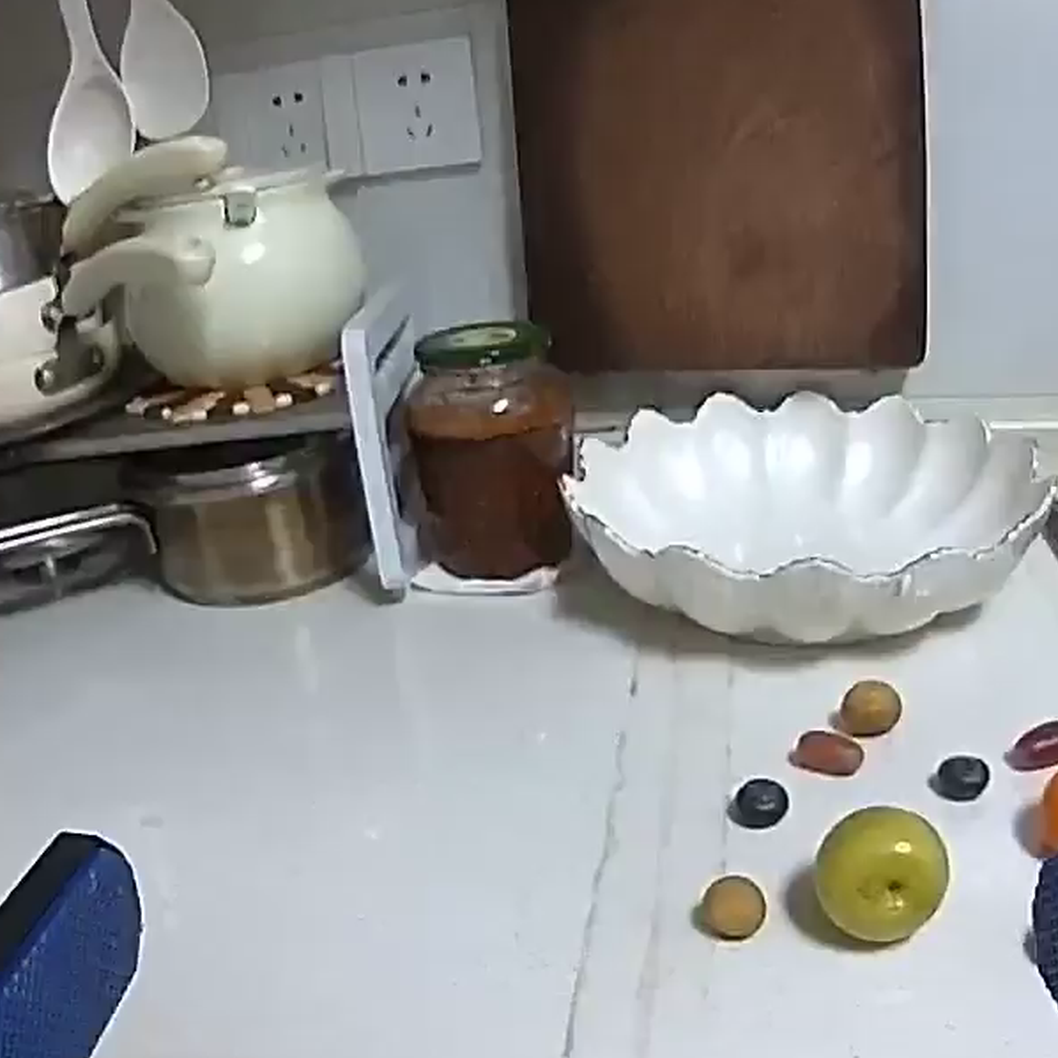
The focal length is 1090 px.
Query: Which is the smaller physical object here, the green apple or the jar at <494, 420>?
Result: the green apple
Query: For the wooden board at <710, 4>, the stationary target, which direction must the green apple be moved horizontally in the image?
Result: left
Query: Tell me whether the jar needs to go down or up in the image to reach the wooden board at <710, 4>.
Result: up
